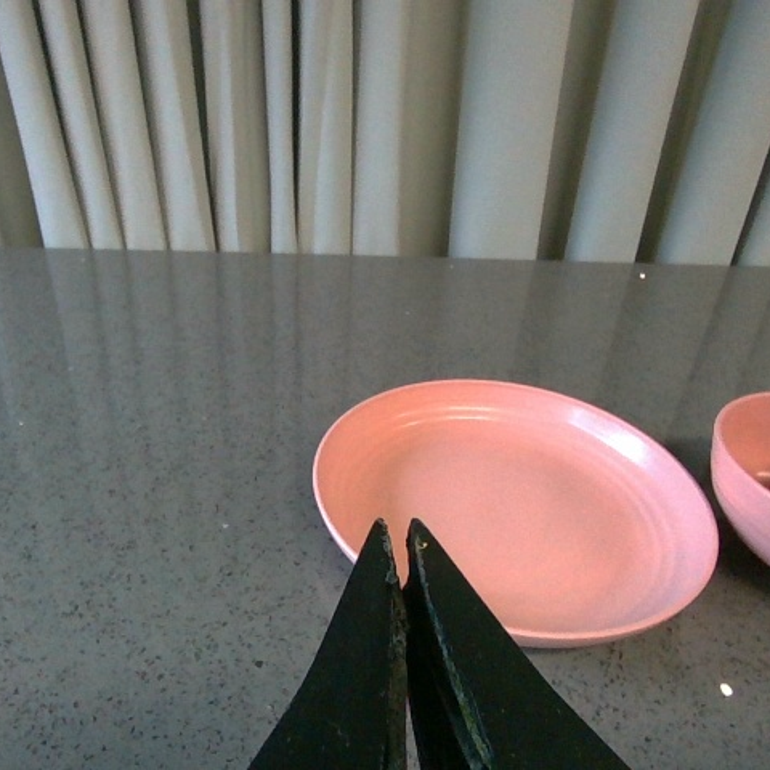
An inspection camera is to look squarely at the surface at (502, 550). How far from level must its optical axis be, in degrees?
89
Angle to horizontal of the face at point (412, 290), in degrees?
0
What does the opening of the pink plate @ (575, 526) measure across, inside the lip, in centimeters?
18.2
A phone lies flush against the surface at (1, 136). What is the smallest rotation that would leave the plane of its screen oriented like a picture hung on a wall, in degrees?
3
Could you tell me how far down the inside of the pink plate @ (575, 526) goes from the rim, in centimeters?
2.4
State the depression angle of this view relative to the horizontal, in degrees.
30
